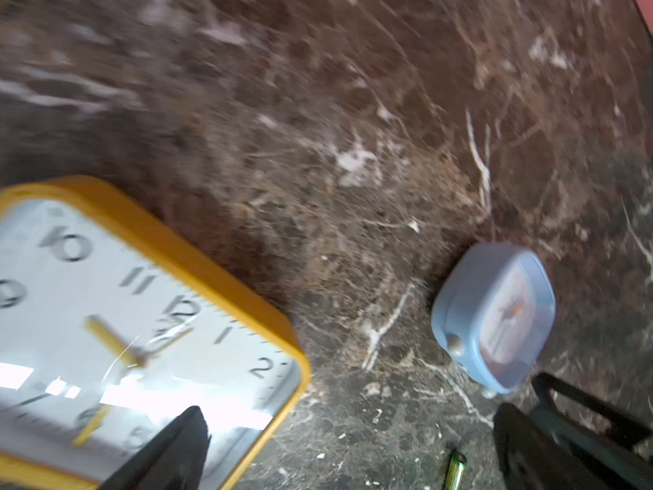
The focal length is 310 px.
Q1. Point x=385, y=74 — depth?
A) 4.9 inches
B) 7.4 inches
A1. B

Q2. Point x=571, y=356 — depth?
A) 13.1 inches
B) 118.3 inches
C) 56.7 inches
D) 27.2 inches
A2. A

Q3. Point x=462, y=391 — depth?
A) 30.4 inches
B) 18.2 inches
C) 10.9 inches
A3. C

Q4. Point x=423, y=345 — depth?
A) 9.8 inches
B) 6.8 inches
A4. A

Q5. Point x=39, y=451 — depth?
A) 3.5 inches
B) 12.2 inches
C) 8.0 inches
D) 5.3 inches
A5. D

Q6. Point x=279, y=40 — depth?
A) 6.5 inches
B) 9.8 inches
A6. A

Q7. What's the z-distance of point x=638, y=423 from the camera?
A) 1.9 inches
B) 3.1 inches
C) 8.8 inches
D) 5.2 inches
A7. C

